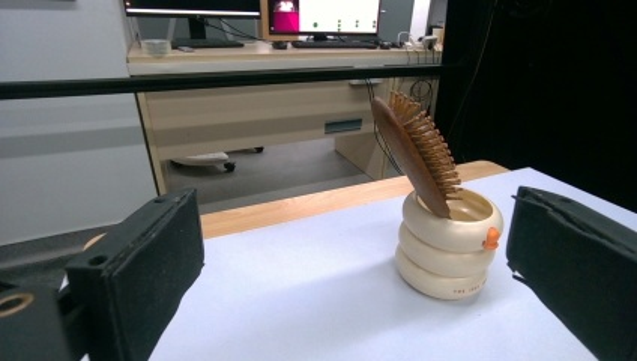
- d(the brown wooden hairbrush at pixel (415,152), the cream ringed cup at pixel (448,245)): 11cm
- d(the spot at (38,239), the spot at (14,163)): 34cm
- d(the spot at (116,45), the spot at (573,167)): 181cm
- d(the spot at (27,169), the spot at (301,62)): 111cm
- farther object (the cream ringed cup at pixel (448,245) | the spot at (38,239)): the spot at (38,239)
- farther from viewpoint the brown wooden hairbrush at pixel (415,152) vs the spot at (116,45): the spot at (116,45)
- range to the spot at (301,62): 140cm
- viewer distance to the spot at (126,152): 128cm
